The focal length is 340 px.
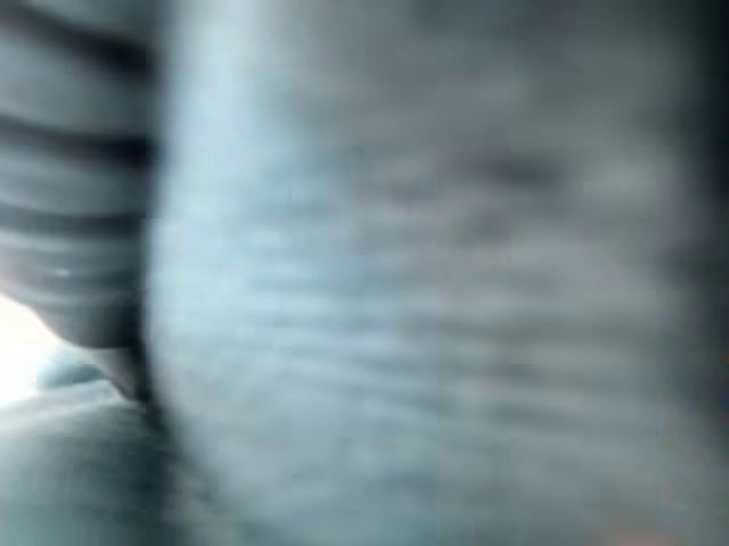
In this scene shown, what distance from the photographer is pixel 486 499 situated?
0.075 m

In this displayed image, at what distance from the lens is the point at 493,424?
7.5 cm

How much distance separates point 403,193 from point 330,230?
0.021 metres

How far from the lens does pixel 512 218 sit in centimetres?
7.1

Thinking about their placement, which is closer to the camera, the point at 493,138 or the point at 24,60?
the point at 493,138

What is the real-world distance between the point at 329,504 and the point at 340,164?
89 millimetres

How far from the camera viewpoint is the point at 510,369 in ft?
0.243

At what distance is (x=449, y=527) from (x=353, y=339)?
0.155 ft

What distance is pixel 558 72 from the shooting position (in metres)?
0.063

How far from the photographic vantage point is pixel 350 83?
80 millimetres

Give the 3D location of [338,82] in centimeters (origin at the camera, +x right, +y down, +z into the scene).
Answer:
(-0.4, -4.8, 8.1)

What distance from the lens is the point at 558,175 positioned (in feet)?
0.218

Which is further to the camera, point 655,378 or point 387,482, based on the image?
point 387,482

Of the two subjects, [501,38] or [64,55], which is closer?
[501,38]

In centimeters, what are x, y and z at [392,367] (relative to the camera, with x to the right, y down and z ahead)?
(0.9, 2.0, 8.5)

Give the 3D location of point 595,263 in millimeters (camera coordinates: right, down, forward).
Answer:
(45, -5, 65)

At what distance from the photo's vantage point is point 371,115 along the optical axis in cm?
8.0

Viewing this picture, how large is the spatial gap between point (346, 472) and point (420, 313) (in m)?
0.047

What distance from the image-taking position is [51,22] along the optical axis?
0.084 metres
